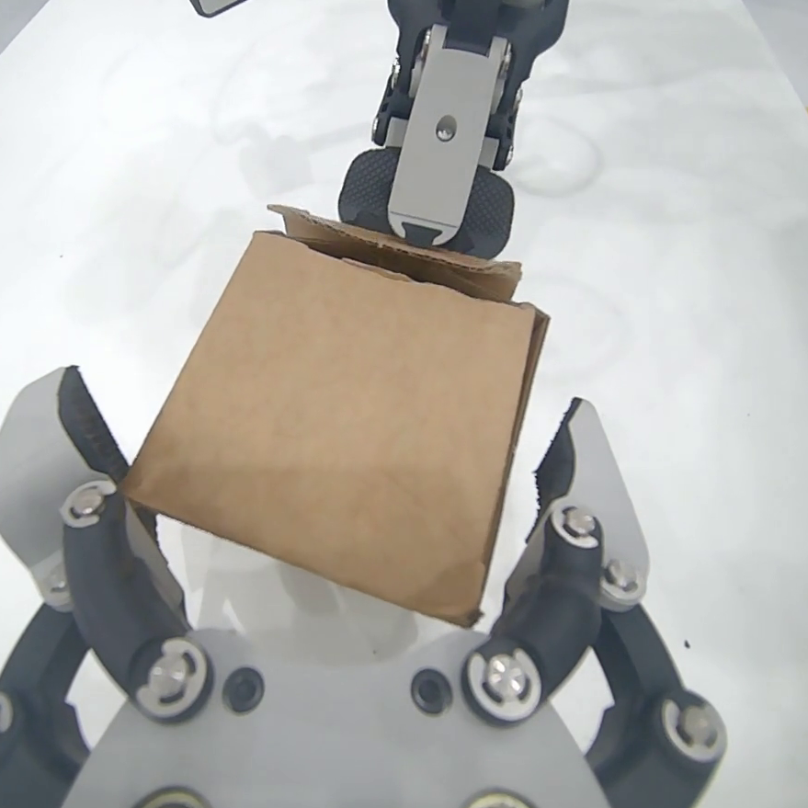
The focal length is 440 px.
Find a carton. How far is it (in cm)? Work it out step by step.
Position in the image: (333, 322)
Edge pixels: (178, 376), (509, 469)
Apparent size = √((509 - 178)² + (469 - 376)²) = 344 px
Real size ≈ 8.2 cm
Distance = focal length × real size / apparent size = 440 × 8.2 / 344 = 10.5 cm
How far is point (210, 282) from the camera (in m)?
0.218
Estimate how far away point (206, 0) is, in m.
0.151
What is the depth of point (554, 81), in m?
0.296
